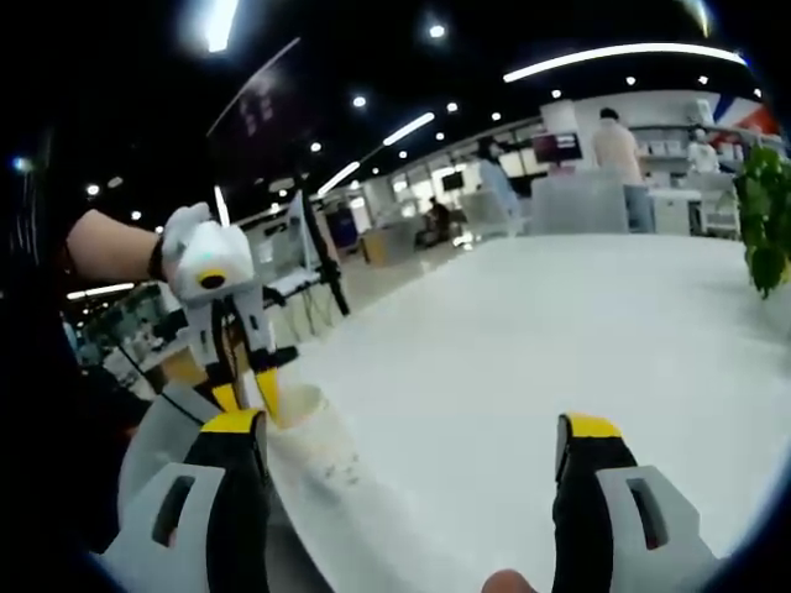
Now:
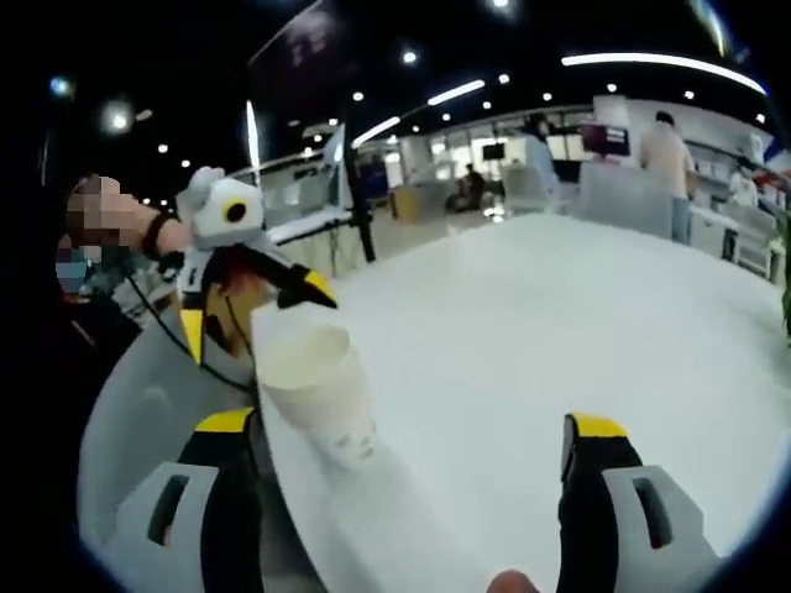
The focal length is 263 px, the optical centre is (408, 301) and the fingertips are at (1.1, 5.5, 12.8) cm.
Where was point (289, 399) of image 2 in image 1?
[287, 442]
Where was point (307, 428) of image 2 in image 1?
[302, 463]
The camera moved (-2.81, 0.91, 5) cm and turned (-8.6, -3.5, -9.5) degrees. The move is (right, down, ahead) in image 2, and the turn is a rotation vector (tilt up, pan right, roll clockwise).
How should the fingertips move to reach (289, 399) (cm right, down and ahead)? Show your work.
Same point in image 1: (287, 442)
Lens distortion: too large to triangulate
Depth by eye ≈ 14.3 cm
Right of the camera ≈ -7.4 cm
Down from the camera ≈ 6.1 cm
Offset = (right, down, depth) − fingertips = (-7.4, 6.1, 14.3) − (1.1, 5.5, 12.8) = (-8.5, 0.6, 1.5) cm
Would closing now pinch that exact spot? no
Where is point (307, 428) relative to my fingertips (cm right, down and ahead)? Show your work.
Same point in image 1: (302, 463)
Lens distortion: too large to triangulate
Depth by eye ≈ 15.4 cm
Right of the camera ≈ -6.9 cm
Down from the camera ≈ 8.6 cm
Offset = (right, down, depth) − fingertips = (-6.9, 8.6, 15.4) − (1.1, 5.5, 12.8) = (-8.0, 3.1, 2.6) cm
Would closing now pinch that exact spot? no
